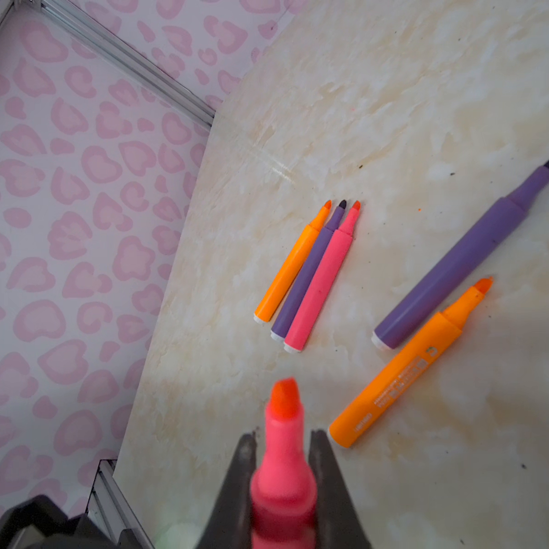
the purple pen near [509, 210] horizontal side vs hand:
Right.
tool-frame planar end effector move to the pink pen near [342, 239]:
Right 5.0 cm / up 0.5 cm.
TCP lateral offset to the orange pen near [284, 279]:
Right 0.7 cm.
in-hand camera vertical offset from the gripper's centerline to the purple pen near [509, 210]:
Up 4.7 cm.
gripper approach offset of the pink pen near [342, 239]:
16.0 cm.
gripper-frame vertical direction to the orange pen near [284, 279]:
Down.
